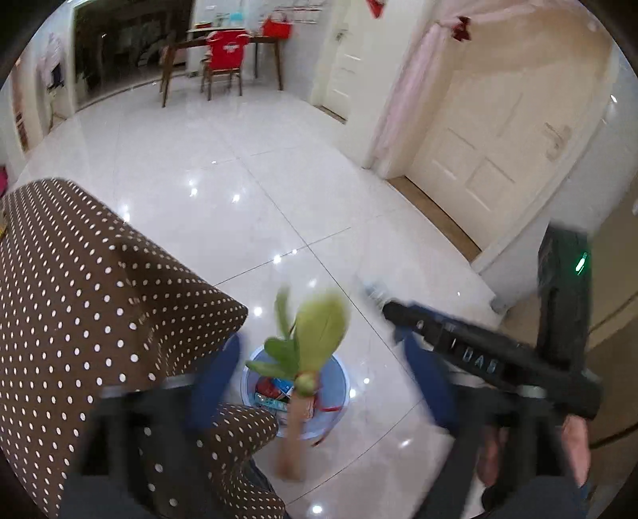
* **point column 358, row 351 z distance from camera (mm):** 847
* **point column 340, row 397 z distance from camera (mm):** 548
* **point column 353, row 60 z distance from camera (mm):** 1681
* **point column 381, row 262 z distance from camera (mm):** 1117
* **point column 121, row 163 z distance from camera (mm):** 1157
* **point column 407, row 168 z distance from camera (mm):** 1599
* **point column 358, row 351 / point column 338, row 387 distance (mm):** 302
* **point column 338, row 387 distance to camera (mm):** 560
